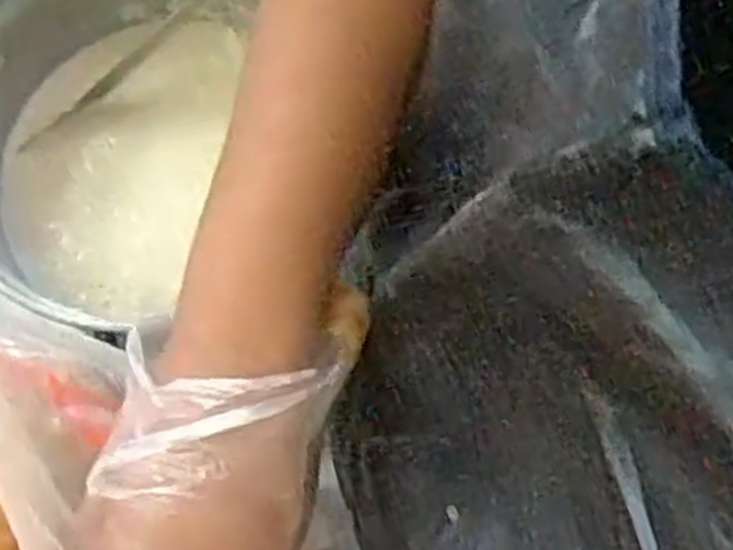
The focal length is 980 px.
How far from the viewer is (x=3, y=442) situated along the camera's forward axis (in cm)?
39.5

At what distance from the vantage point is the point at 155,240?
1.920ft

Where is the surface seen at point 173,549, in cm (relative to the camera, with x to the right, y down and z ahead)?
(-6.5, 9.0, 32.7)

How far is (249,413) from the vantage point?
31.3cm

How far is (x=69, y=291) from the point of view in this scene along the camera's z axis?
0.565 metres

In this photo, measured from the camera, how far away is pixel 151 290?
1.901ft

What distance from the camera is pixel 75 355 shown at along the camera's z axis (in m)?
0.443

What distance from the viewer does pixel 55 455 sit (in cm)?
40.3

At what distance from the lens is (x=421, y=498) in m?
0.307

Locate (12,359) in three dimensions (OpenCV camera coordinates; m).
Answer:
(-0.155, 0.037, 0.419)

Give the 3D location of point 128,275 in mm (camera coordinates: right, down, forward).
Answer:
(-144, 0, 578)

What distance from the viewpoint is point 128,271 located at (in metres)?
0.578

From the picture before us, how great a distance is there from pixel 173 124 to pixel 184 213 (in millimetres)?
56
